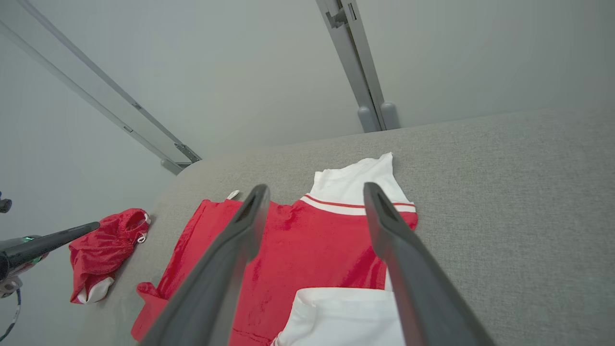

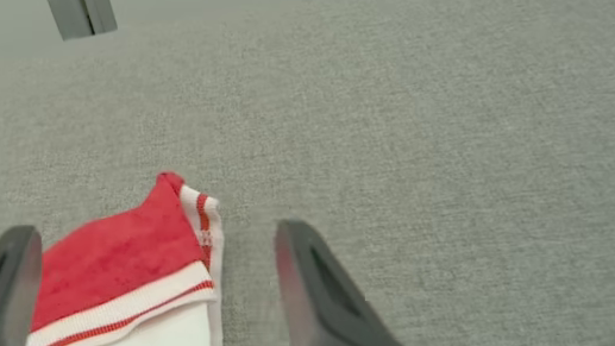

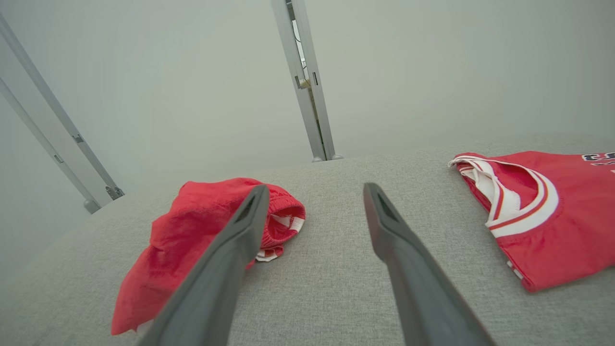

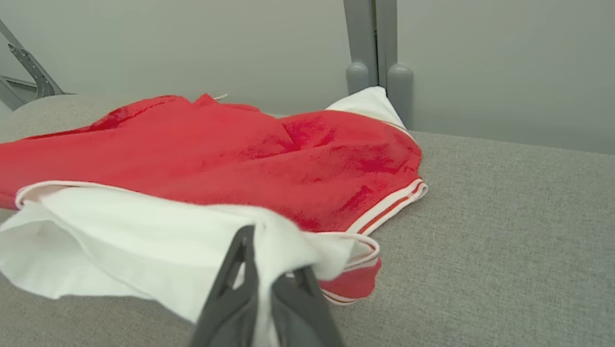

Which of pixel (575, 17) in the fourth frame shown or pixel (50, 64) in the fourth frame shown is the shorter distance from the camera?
Pixel (575, 17) in the fourth frame shown.
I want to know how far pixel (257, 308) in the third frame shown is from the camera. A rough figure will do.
23 cm.
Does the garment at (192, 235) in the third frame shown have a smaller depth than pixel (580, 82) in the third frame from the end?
Yes.
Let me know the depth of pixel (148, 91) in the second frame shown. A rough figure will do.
33 cm.
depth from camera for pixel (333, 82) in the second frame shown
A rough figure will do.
32 cm.
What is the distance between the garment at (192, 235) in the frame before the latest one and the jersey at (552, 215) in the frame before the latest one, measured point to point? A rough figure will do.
32 cm.
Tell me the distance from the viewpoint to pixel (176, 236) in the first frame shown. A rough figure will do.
49 cm.
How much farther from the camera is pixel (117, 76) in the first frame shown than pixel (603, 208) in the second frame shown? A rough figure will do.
74 cm.
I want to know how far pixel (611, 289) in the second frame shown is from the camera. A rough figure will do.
21 cm.
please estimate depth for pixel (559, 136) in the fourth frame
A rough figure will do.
66 cm.
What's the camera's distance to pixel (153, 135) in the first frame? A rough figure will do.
118 cm.
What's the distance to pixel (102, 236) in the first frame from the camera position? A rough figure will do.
51 cm.
